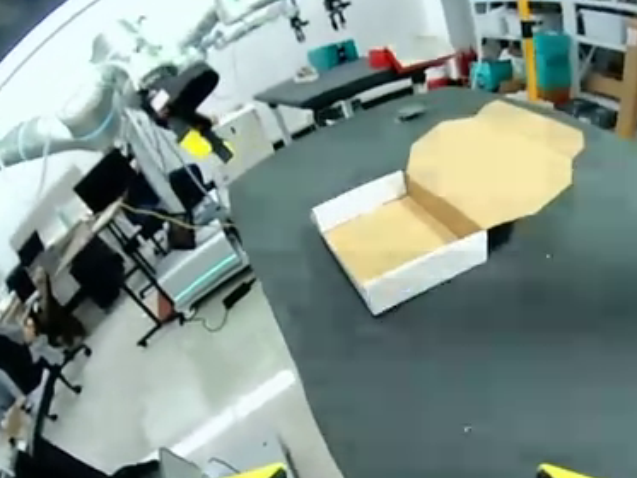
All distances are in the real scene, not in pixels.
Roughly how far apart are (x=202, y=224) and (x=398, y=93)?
8.455 feet

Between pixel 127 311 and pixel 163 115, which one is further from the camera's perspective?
pixel 127 311

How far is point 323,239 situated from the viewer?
494 millimetres

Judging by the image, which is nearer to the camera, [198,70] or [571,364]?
[571,364]

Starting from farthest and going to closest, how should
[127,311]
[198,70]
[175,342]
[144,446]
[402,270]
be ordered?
[127,311] > [175,342] > [144,446] > [198,70] > [402,270]

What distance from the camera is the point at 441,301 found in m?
0.345

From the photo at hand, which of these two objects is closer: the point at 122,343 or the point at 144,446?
the point at 144,446

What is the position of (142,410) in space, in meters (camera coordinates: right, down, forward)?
(-0.949, 0.773, 1.526)

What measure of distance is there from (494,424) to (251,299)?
163.3 centimetres

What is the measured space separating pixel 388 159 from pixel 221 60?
114.14 inches

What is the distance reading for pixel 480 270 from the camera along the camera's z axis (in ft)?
1.172

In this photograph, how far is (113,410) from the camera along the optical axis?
1.643m

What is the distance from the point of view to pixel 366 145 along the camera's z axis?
0.757 meters

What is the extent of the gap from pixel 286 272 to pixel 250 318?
4.123 feet

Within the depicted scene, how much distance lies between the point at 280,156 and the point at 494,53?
323.4 cm

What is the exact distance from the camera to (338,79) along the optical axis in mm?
1632

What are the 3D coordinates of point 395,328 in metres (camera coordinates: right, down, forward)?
(0.076, 0.089, 0.342)

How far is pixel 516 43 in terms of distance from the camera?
2.746m

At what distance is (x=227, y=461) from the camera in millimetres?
1011

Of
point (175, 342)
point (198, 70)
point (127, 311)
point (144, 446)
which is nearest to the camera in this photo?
point (198, 70)

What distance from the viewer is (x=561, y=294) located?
0.290 metres

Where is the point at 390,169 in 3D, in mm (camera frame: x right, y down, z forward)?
(120, -125, 621)

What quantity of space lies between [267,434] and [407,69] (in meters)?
1.529
